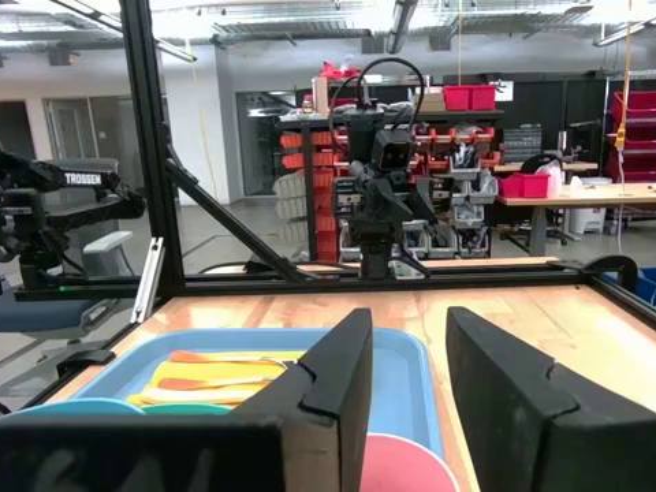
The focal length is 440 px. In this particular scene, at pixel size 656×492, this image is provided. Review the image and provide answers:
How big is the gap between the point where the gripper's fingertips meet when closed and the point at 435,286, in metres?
0.653

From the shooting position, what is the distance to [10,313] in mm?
1729

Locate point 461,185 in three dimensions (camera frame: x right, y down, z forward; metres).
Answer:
(0.677, -0.307, 2.177)

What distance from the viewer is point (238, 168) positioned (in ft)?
17.884

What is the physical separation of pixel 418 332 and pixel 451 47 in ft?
16.302

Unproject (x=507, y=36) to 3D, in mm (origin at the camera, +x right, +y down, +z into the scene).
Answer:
(1982, -2311, 4671)

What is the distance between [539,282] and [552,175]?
176.9cm

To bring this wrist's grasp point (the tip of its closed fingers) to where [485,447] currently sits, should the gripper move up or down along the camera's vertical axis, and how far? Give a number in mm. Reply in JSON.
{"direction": "down", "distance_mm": 18}

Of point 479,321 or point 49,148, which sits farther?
point 49,148

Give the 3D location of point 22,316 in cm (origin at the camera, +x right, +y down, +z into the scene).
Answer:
(-113.4, 26.3, 172.3)

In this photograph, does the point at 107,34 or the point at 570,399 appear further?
the point at 107,34

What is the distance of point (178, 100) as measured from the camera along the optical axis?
17.393 feet

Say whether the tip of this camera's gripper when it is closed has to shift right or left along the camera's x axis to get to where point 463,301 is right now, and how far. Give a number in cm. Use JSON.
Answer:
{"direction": "right", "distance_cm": 19.3}

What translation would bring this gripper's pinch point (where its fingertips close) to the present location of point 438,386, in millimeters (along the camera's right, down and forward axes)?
(97, 128, 345)

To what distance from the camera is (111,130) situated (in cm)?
522.1

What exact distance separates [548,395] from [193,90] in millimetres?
5747

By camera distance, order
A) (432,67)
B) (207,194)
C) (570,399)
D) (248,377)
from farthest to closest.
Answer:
(432,67)
(207,194)
(248,377)
(570,399)

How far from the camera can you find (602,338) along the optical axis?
1.705 feet

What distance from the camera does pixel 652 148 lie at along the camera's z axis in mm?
3368

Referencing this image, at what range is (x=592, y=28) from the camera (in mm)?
4544

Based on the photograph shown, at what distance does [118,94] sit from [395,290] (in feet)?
17.596

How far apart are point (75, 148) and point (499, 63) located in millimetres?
4909

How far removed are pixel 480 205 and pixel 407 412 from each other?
1.954 metres

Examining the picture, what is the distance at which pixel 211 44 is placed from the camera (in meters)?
5.178

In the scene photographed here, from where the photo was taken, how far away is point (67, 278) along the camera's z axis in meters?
0.832

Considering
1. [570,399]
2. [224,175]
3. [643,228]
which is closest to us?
[570,399]
